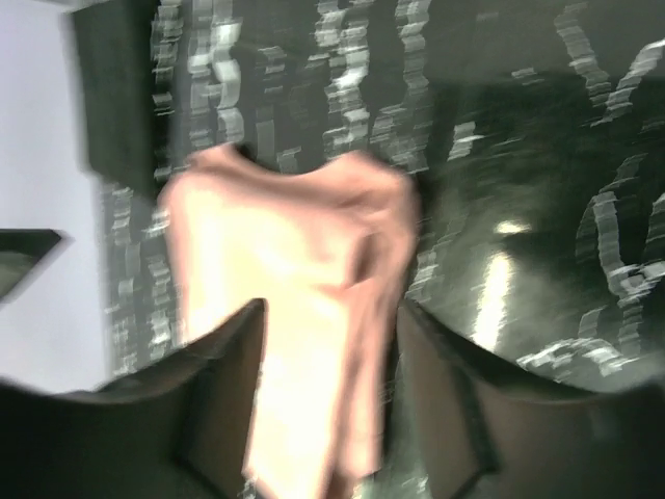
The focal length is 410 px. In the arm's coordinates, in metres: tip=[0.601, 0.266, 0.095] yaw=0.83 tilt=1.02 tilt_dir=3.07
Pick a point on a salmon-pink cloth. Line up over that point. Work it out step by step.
Salmon-pink cloth: at (319, 243)
Going straight down, the gripper lands at: (447, 276)
Gap right in the picture ≈ -0.062 m
Gap up in the picture ≈ 0.015 m
Picture right, in the arm's axes = (cos(yaw), sin(yaw)) = (cos(0.83), sin(0.83)) = (0.675, 0.738)
Picture up, in the arm's axes = (-sin(yaw), cos(yaw)) = (-0.738, 0.675)
Move = gap right × picture right + gap up × picture up = -0.062 × (0.675, 0.738) + 0.015 × (-0.738, 0.675) = (-0.053, -0.036) m
New position = tip + move = (0.601, 0.266) + (-0.053, -0.036) = (0.548, 0.230) m
Length of the move = √((-0.053)² + (-0.036)²) = 0.064 m
Lined up to begin with (within 0.02 m)? 0.064 ≥ 0.02, so no
